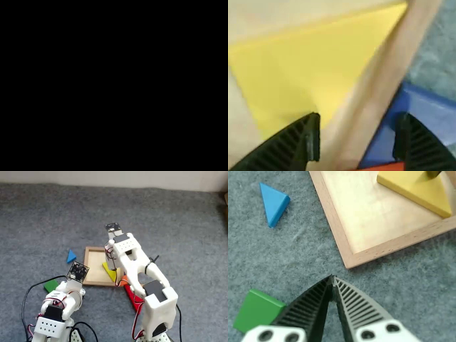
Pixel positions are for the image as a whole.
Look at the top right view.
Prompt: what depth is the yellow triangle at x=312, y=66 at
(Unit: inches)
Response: roughly 4.4 in

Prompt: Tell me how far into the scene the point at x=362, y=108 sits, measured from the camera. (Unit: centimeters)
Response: roughly 12.3 cm

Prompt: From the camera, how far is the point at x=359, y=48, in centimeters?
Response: roughly 10.9 cm

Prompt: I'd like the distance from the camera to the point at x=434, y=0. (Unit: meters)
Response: roughly 0.101 m

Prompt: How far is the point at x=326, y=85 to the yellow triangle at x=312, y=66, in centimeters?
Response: roughly 1.0 cm

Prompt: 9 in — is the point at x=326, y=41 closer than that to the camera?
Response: yes

